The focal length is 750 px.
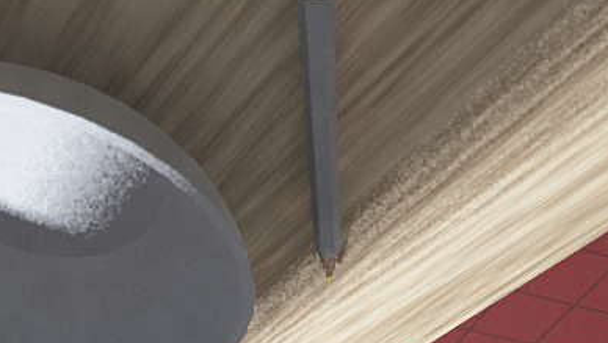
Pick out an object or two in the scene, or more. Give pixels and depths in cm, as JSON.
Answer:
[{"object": "pencil", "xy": [320, 90], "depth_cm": 18.9}]

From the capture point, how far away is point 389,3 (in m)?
0.180

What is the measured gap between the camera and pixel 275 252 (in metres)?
0.247

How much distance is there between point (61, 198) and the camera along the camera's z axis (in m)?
0.226

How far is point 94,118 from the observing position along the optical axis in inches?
6.21

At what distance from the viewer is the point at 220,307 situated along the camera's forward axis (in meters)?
0.218

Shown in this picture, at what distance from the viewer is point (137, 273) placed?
9.49 inches

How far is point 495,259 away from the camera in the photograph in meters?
0.246
